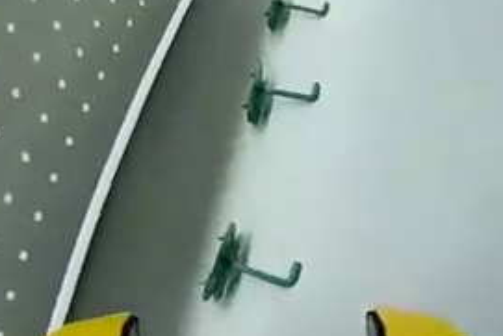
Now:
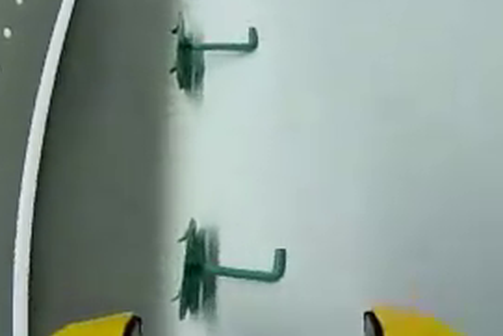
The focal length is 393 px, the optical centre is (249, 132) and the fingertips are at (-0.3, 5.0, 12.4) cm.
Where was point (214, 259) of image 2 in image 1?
[244, 259]
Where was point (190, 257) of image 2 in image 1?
[223, 252]
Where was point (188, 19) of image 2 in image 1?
[266, 66]
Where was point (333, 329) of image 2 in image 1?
out of view
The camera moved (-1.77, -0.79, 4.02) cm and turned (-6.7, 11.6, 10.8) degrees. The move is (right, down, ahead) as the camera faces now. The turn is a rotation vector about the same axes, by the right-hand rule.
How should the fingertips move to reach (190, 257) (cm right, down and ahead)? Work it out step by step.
Same point in image 1: (223, 252)
Lens distortion: small
Without the rotation = (223, 252) rotated by (6.7, -11.6, -10.8) degrees = (162, 216)
Parallax in y = 216 − 257 = -41 px
Pixels from centre = 216 − 132 = 84 px
Depth = (focal length × move down − pixels from centre × move ahead) ÷ parallax = (393 × (-0.79) − 84 × 4.02) ÷ (-41) = (-310.47 − 337.68) ÷ (-41) = -648.15 ÷ (-41) = 15.8 cm
Right of the camera ≈ -2.5 cm
Down from the camera ≈ 5.2 cm
Offset = (right, down, depth) − fingertips = (-2.5, 5.2, 15.8) − (-0.3, 5.0, 12.4) = (-2.2, 0.2, 3.4) cm
Between the fingers? no
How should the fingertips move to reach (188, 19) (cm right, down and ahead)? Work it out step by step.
Same point in image 1: (266, 66)
Lens distortion: too large to triangulate
Depth by eye ≈ 22.7 cm
Right of the camera ≈ -3.7 cm
Down from the camera ≈ -6.8 cm
Offset = (right, down, depth) − fingertips = (-3.7, -6.8, 22.7) − (-0.3, 5.0, 12.4) = (-3.4, -11.8, 10.3) cm
Between the fingers? no
